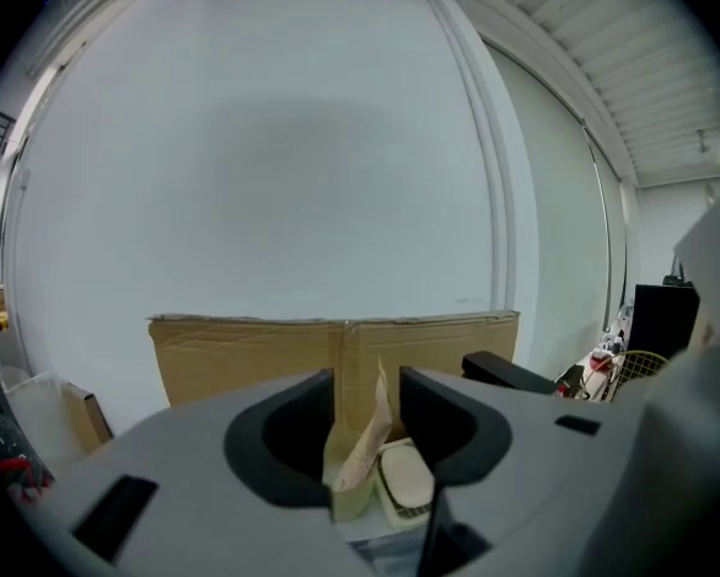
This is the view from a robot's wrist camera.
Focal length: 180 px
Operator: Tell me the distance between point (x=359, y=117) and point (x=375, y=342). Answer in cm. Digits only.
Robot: 34.5
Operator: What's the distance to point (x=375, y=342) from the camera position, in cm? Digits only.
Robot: 24.1
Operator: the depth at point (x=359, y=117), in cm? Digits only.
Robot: 23.0
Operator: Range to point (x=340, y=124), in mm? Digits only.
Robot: 227
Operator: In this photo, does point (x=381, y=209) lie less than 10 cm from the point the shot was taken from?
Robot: No
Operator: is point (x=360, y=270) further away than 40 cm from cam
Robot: No
